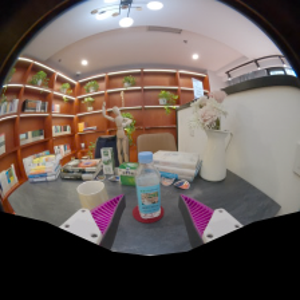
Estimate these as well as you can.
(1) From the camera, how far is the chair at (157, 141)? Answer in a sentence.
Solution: Looking through the camera, the chair at (157, 141) is about 3.8 ft away.
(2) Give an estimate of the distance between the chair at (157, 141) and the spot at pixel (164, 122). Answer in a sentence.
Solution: The distance separating the chair at (157, 141) and the spot at pixel (164, 122) is roughly 4.9 ft.
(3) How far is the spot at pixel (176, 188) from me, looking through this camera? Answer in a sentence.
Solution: Seen from the camera, the spot at pixel (176, 188) lies at a depth of 1.4 ft.
